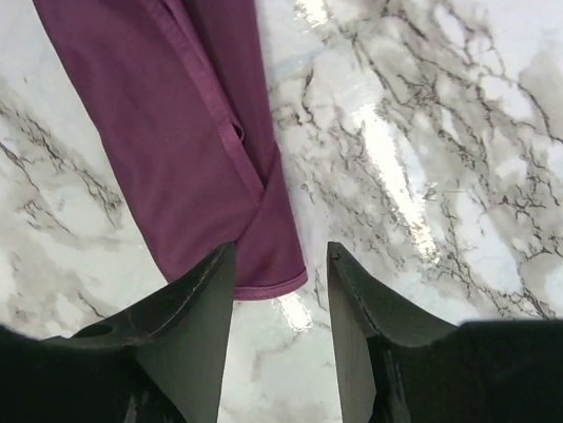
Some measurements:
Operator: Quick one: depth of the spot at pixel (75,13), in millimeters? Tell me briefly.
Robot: Close to 189mm.
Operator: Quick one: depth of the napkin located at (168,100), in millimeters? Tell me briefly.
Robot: Close to 201mm.
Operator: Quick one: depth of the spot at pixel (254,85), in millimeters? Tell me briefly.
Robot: Close to 201mm.
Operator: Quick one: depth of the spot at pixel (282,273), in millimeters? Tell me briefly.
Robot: Close to 230mm.
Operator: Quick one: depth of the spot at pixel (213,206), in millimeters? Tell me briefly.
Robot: Close to 216mm.
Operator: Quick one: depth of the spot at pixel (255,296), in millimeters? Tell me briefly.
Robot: Close to 234mm.
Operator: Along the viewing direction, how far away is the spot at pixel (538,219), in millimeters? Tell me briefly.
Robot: The spot at pixel (538,219) sits about 231mm away.
